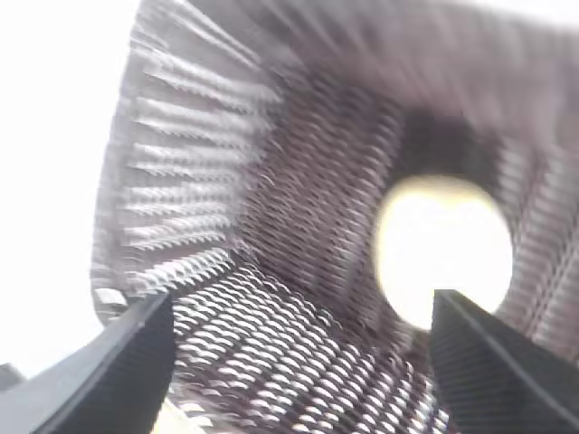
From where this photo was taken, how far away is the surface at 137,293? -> About 0.251 meters.
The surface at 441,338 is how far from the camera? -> About 0.114 meters.
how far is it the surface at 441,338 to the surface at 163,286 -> About 0.180 meters.
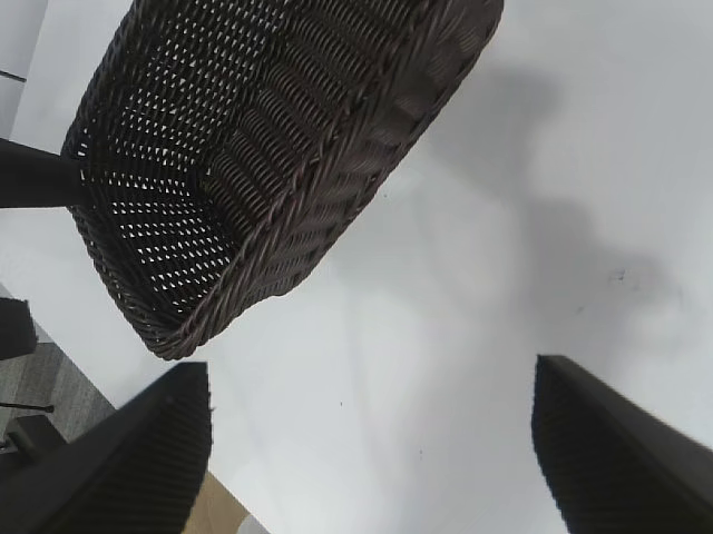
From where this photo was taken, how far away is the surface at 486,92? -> About 0.331 meters.
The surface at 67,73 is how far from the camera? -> About 0.567 meters.
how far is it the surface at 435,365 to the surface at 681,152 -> About 0.163 meters.
